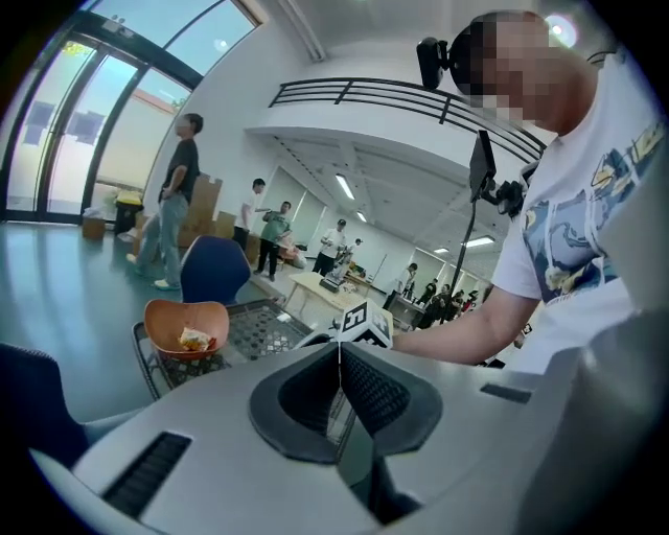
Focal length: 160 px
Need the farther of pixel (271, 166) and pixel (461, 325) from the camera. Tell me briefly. pixel (271, 166)
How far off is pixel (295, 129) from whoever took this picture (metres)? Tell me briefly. Approximately 1.94 meters.
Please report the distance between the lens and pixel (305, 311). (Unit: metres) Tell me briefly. About 2.76 meters.
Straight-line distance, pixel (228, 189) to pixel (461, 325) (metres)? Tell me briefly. About 3.75 meters apart.
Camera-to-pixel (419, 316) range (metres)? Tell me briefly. I'd say 3.47 meters.
